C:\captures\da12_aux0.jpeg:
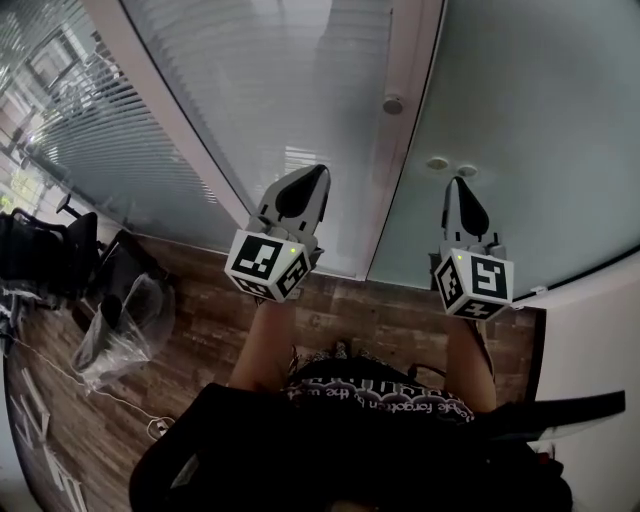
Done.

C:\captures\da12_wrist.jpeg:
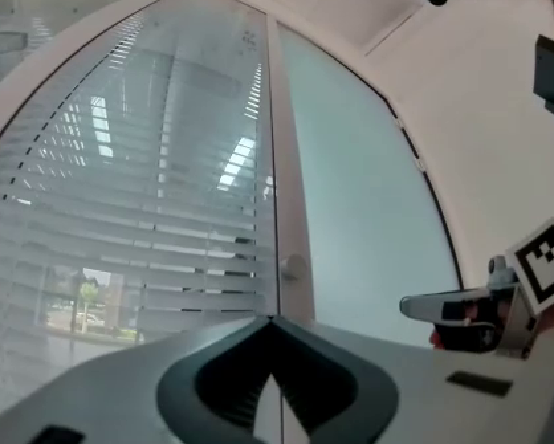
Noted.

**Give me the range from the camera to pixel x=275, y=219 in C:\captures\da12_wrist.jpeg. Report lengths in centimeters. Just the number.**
27.5

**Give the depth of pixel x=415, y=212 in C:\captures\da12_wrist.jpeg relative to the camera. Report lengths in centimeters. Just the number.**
70.1

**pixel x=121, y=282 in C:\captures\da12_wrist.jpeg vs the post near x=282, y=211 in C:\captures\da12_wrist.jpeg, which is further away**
post near x=282, y=211 in C:\captures\da12_wrist.jpeg

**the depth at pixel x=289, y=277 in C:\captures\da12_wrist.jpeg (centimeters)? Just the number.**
24.5

